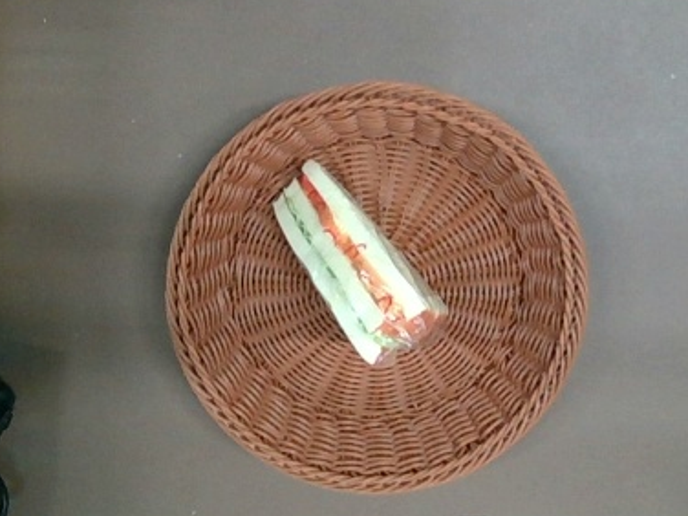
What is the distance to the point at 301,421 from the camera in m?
0.543

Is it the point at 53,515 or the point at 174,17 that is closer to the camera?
the point at 174,17

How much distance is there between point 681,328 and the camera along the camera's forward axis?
55.4 centimetres

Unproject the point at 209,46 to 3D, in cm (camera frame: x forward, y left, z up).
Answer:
(52.0, 9.9, 15.5)

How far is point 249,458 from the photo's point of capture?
577mm

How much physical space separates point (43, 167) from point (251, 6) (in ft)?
0.650

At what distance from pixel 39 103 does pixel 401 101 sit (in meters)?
0.272

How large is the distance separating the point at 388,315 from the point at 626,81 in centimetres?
26.6

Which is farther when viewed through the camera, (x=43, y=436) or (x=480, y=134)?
(x=43, y=436)

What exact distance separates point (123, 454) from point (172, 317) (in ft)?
0.498

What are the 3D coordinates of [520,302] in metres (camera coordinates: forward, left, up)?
(0.537, -0.134, -0.034)

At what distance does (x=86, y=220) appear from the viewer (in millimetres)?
544

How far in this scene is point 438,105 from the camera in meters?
0.468

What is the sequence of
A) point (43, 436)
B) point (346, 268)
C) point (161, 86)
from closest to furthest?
point (346, 268)
point (161, 86)
point (43, 436)

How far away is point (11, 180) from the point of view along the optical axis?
53.9 centimetres

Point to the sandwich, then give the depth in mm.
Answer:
[355, 262], 447 mm

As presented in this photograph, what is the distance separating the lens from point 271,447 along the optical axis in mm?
522

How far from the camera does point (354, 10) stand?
1.688 ft
